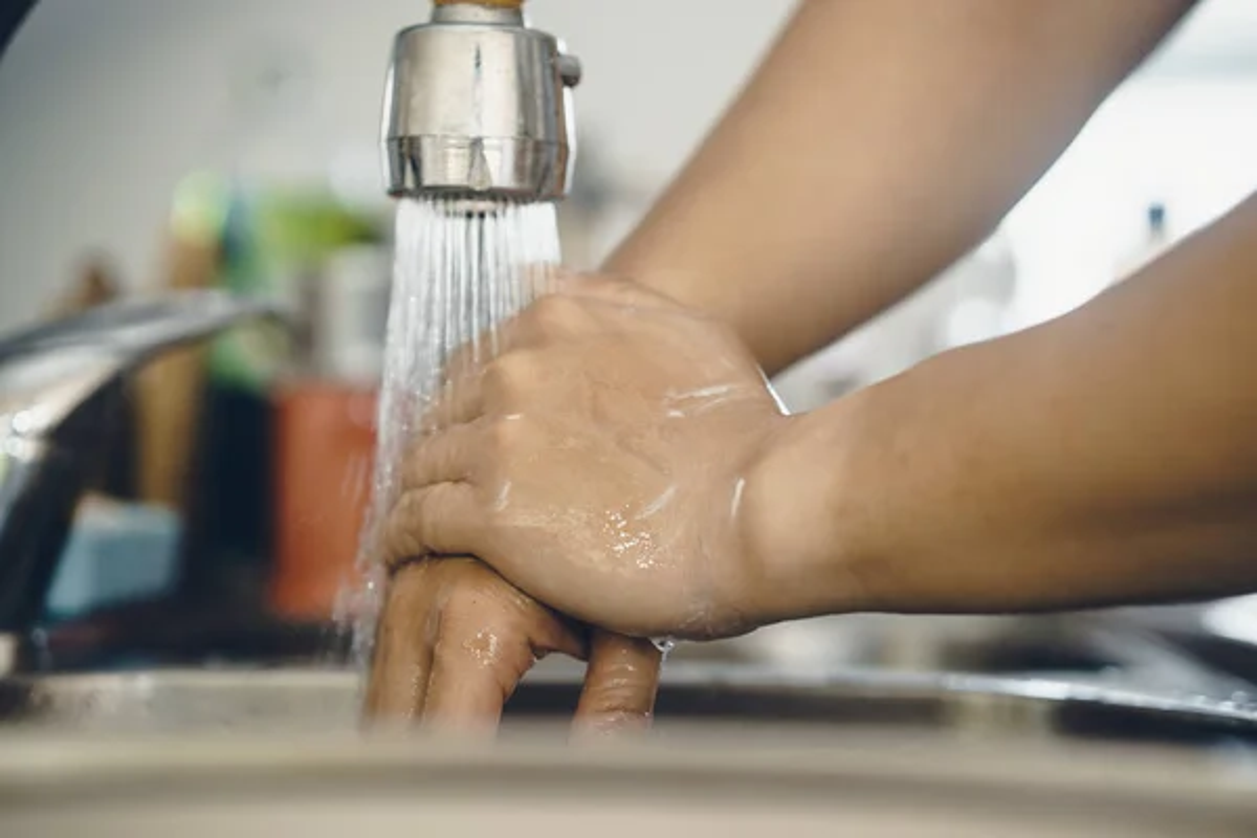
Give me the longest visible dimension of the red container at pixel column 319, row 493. Approximately 0.120 metres
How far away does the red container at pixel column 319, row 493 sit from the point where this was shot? Approximately 1.491 metres
